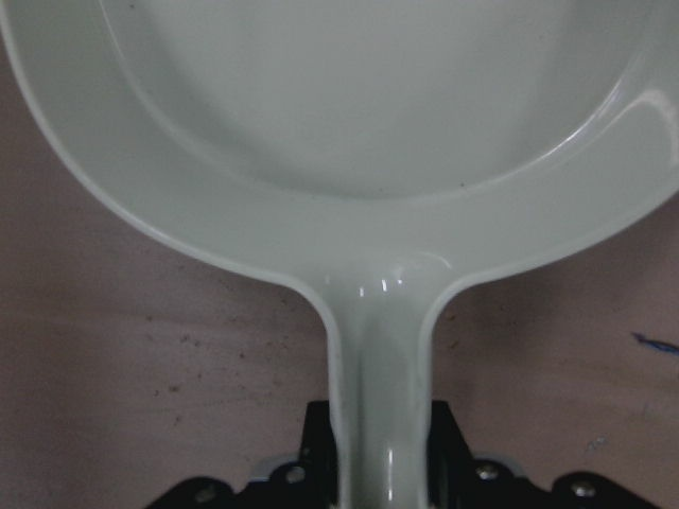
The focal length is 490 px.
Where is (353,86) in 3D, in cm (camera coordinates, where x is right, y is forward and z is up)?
(0.5, 18.6, 6.3)

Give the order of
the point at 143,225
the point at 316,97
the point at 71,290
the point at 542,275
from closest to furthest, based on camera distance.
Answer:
the point at 143,225 < the point at 316,97 < the point at 542,275 < the point at 71,290

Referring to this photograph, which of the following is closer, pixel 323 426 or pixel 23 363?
pixel 323 426

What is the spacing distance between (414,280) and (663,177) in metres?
0.075

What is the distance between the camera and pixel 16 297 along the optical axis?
0.241m

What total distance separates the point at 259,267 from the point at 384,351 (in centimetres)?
4.4

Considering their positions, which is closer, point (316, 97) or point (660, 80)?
point (660, 80)

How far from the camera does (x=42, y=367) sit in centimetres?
25.4

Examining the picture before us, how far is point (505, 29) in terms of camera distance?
0.176m

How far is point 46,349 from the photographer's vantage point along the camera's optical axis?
0.819 ft

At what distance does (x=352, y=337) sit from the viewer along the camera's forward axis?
5.73 inches

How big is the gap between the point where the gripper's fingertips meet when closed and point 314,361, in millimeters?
83

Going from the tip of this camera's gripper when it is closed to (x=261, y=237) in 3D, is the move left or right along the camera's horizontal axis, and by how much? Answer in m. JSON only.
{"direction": "left", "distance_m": 0.038}

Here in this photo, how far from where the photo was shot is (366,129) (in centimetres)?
19.0

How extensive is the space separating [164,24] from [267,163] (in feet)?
0.205

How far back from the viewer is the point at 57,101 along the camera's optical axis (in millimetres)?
146

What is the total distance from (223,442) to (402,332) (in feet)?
0.524

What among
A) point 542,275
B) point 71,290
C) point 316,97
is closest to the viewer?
point 316,97

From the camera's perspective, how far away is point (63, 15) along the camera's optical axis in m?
0.160

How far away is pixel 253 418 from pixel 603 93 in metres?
0.212

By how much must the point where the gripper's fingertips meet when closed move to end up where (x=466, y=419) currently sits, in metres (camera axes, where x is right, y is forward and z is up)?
(0.049, 0.083, -0.024)

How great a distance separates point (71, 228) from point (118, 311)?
44 millimetres

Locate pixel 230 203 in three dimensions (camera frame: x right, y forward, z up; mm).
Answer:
(-39, 172, 18)

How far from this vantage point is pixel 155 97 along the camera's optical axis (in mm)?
183

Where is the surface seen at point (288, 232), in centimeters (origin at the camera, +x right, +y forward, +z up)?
(-1.8, 16.6, 0.7)

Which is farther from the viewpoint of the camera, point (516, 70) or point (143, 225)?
point (516, 70)

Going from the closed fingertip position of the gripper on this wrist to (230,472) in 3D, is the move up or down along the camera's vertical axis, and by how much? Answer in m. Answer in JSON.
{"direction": "down", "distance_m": 0.060}
